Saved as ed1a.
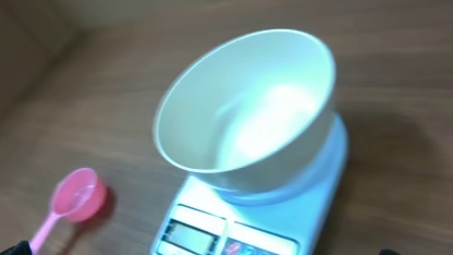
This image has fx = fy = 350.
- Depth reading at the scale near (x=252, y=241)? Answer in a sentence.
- It's about 30.5 centimetres away.
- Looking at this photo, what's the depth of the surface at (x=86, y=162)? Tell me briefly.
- 54.0 centimetres or so.
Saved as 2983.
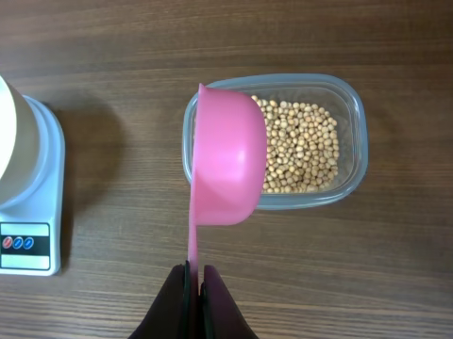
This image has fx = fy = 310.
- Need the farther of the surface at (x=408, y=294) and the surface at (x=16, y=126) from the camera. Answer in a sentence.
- The surface at (x=408, y=294) is the more distant one.
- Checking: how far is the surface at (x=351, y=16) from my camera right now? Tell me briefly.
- 36.6 centimetres.
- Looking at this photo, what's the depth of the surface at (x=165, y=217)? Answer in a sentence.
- The depth is 34.6 centimetres.
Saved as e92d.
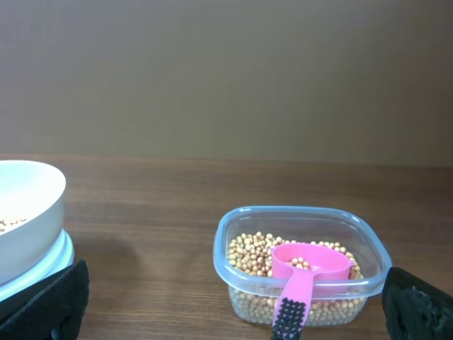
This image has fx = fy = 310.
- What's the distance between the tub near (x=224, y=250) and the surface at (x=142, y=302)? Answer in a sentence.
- I get 10.7 centimetres.
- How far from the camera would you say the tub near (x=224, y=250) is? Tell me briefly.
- Depth: 28.4 centimetres.
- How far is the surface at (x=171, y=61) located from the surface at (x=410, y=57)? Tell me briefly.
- 43.9 centimetres or so.
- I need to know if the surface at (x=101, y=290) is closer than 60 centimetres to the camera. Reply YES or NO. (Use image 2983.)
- YES
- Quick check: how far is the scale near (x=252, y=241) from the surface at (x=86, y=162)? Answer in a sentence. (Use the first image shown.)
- I'd say 34.0 centimetres.
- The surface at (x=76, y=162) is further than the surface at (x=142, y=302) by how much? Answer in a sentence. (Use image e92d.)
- The gap is 29.5 centimetres.
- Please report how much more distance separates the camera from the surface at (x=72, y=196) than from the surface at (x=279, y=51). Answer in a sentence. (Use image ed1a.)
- It's 12.1 centimetres farther away.
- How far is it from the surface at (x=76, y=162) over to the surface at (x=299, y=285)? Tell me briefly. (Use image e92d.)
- roughly 52.2 centimetres
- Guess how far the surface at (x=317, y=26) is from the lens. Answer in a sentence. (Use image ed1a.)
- The surface at (x=317, y=26) sits about 49.9 centimetres away.
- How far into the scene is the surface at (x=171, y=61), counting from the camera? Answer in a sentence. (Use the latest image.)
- It's roughly 55.8 centimetres from the lens.
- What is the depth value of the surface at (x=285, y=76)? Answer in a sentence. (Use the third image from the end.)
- It's roughly 36.2 centimetres from the lens.
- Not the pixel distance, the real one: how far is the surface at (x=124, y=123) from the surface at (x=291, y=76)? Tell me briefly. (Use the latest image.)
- approx 33.7 centimetres
